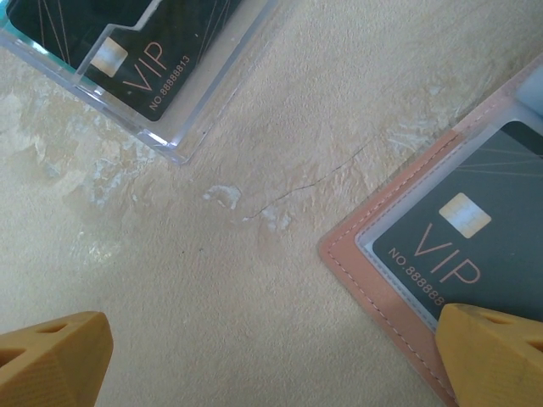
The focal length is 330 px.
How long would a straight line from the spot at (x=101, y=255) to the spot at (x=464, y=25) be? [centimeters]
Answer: 16.4
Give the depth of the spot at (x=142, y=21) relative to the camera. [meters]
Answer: 0.104
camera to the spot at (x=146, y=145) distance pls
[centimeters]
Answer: 14.2
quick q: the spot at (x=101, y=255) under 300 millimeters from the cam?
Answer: yes
